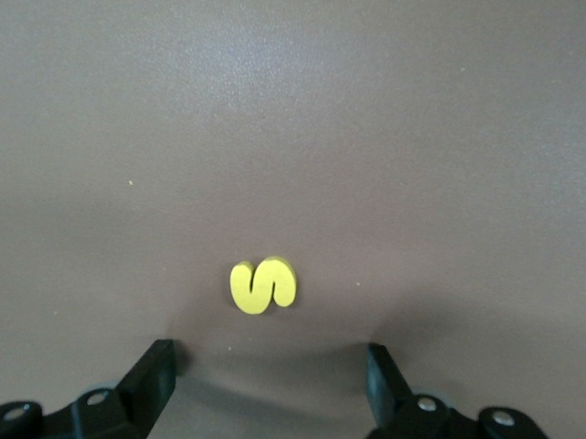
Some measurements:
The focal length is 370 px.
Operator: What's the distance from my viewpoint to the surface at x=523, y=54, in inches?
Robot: 5.4 inches.
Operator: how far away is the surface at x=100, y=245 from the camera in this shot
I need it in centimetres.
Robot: Maybe 15.3 centimetres.
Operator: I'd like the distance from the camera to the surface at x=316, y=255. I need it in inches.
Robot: Looks like 5.8 inches.
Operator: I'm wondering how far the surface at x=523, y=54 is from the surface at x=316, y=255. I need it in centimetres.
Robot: Roughly 11.0 centimetres.
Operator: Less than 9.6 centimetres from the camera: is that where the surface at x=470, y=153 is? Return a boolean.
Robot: False
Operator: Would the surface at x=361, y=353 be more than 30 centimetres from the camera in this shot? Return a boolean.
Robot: False
